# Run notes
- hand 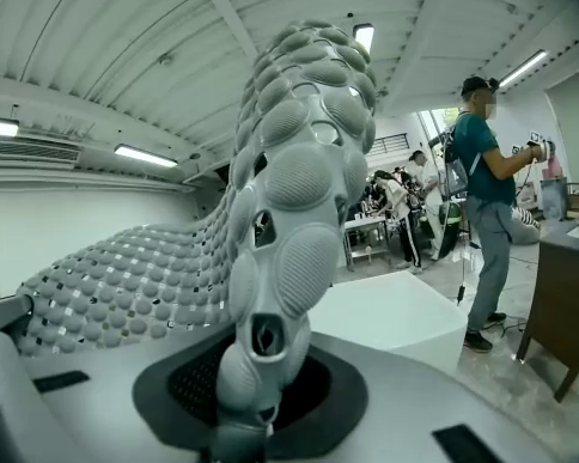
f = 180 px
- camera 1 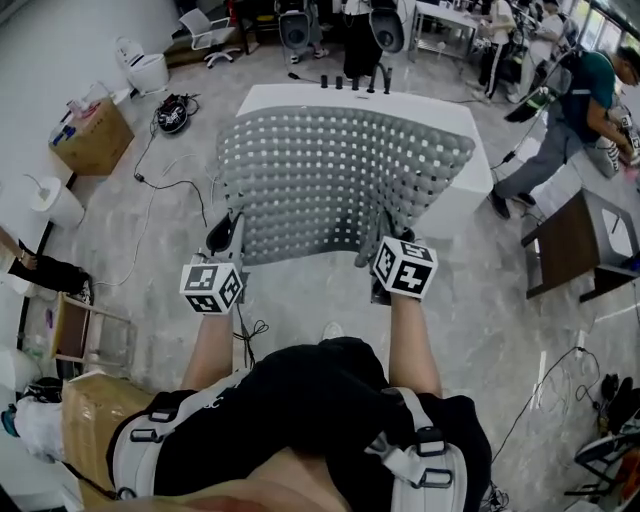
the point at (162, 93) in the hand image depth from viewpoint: 1.42 metres
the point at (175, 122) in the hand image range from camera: 2.02 metres
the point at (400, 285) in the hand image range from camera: 1.11 metres
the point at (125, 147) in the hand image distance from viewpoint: 1.56 metres
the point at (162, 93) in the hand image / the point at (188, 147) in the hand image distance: 1.35 metres
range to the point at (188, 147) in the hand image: 2.71 metres
